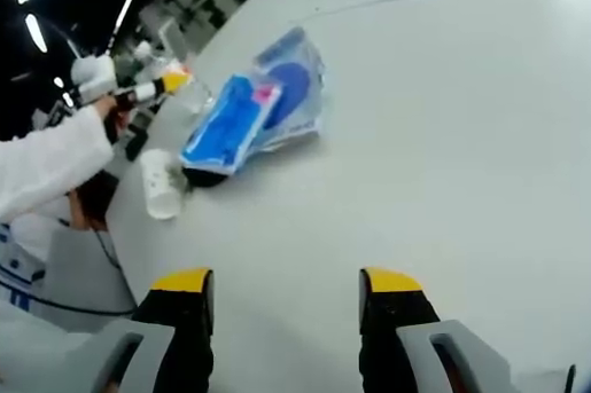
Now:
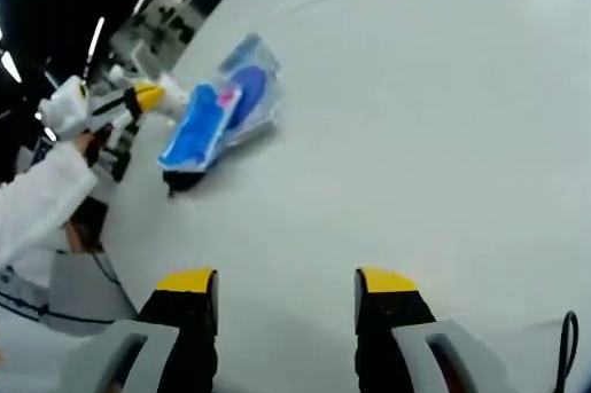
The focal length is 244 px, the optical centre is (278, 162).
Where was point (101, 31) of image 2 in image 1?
[131, 4]
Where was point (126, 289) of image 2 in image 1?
[127, 277]
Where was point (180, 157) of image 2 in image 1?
[206, 154]
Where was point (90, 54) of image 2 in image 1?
[117, 25]
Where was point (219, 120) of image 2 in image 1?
[254, 119]
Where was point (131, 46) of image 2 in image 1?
[160, 22]
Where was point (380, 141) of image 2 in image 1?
[435, 177]
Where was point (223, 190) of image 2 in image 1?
[250, 197]
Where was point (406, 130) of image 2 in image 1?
[464, 169]
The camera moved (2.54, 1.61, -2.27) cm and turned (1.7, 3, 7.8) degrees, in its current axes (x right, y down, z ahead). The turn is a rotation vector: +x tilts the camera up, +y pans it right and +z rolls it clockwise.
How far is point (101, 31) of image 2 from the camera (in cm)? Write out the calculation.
In image 1: (131, 4)
Lens distortion: too large to triangulate
Estimated depth ≈ 331.0 cm
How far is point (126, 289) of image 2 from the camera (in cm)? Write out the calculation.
In image 1: (127, 277)
Lens distortion: too large to triangulate
Estimated depth ≈ 32.8 cm
